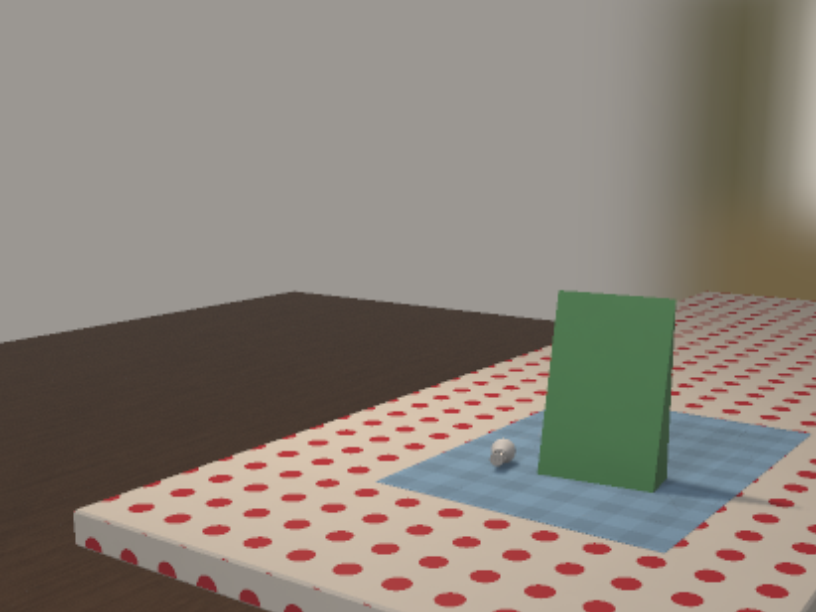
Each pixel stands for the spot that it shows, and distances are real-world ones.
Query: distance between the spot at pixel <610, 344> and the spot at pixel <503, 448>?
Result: 127 millimetres
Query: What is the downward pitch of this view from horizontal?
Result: 9 deg
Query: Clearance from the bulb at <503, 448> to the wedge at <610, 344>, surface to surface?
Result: 27 millimetres
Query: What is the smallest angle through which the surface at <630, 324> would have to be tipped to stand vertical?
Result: 14 deg
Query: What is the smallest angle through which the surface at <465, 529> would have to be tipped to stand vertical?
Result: 90 deg
